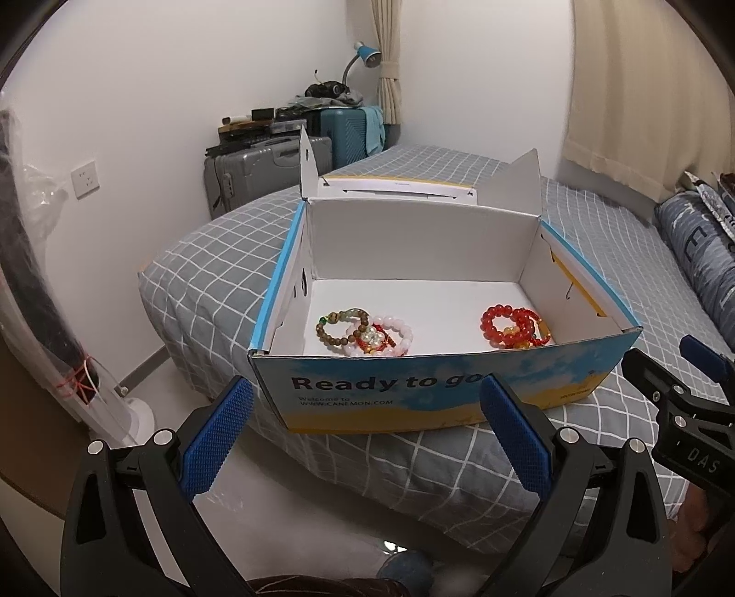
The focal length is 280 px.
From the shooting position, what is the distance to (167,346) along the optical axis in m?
0.44

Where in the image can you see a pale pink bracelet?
[394,332]

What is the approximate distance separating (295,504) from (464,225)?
0.74 meters

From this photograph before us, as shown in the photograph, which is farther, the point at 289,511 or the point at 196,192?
the point at 196,192

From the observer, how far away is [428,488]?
21.9 cm

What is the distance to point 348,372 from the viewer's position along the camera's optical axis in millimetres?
160

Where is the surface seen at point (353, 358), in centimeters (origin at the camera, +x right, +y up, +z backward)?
(-0.6, -3.1, -15.2)

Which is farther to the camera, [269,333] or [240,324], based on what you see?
[240,324]

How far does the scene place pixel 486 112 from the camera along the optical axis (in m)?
1.02

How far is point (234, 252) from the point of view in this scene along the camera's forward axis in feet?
1.46

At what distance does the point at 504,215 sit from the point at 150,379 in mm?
1195

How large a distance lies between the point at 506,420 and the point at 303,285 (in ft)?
0.90

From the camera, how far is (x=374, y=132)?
114.1 cm

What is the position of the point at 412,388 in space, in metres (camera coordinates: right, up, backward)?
(0.031, -0.057, -0.175)

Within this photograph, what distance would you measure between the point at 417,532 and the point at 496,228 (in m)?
0.71

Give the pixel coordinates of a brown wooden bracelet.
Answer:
(342, 329)

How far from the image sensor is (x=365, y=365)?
0.511ft

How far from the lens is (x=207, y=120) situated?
0.71 m
